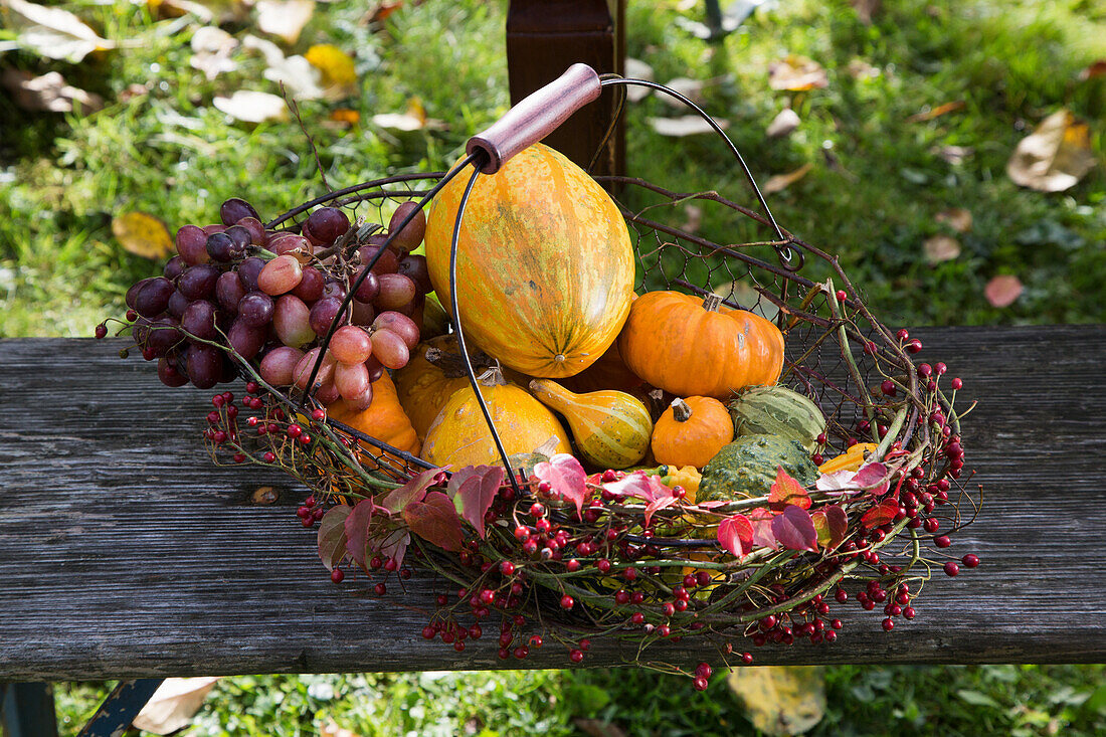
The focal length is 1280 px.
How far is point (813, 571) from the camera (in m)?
0.648
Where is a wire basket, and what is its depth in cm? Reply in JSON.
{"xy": [616, 525], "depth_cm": 62.4}
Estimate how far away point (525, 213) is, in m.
0.744
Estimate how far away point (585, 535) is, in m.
0.617
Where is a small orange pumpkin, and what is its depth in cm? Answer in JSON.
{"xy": [699, 345], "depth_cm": 76.0}
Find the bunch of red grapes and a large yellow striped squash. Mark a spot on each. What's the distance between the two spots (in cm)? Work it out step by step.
Bunch of red grapes: pixel (284, 301), depth ~ 72.2 cm
Large yellow striped squash: pixel (534, 263), depth ~ 73.7 cm
Difference across the image ~ 14.3 cm
Depth difference = 73.7 - 72.2 = 1.5 cm
Total distance = sqrt(difference across the image**2 + depth difference**2) = sqrt(14.3**2 + 1.5**2) = 14.4 cm
